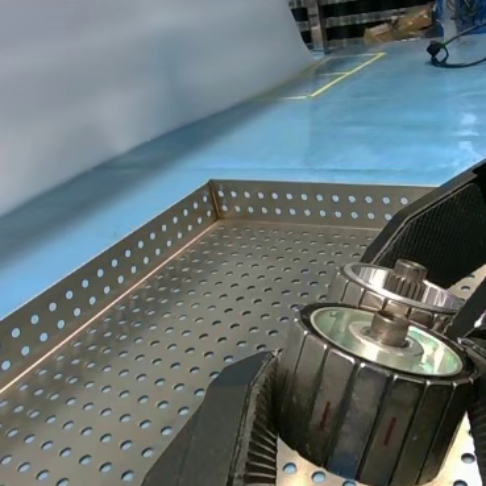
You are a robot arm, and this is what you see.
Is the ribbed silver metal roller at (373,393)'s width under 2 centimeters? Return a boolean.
False
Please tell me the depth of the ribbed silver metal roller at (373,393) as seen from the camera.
About 8.1 centimeters.
